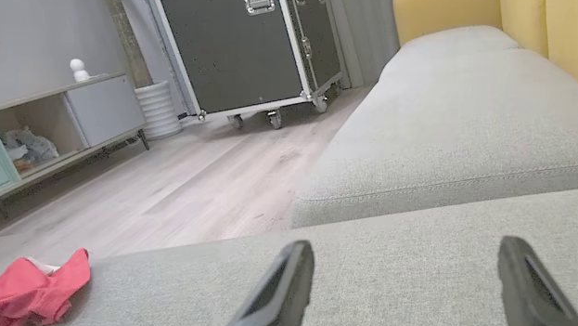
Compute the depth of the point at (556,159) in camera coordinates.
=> 0.55 metres
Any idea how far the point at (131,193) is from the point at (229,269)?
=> 2.05 metres
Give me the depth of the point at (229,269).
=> 0.42 metres
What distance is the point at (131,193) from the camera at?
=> 2.36 metres
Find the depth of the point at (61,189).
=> 2.83 metres
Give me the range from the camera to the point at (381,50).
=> 3.66 metres
